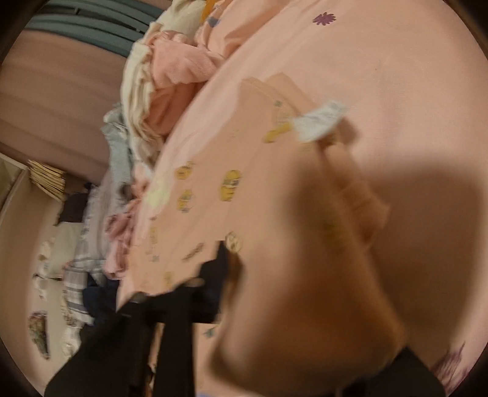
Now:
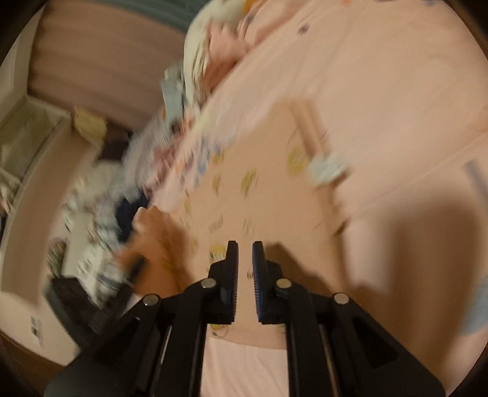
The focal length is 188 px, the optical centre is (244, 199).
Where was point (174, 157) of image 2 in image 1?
[131, 231]
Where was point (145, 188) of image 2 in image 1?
[109, 273]
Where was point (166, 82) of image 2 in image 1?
[110, 130]
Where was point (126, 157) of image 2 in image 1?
[87, 218]
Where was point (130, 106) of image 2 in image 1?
[86, 154]
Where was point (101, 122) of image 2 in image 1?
[58, 174]
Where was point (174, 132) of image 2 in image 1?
[126, 198]
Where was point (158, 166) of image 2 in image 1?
[116, 247]
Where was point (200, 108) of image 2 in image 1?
[153, 167]
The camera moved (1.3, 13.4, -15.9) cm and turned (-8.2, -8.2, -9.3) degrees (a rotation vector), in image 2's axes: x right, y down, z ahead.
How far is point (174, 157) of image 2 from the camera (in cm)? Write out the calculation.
In image 1: (131, 231)
Lens distortion: too large to triangulate
Estimated depth ~ 64.8 cm
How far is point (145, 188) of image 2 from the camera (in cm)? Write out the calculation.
In image 1: (109, 273)
Lens distortion: too large to triangulate
Estimated depth ~ 67.5 cm
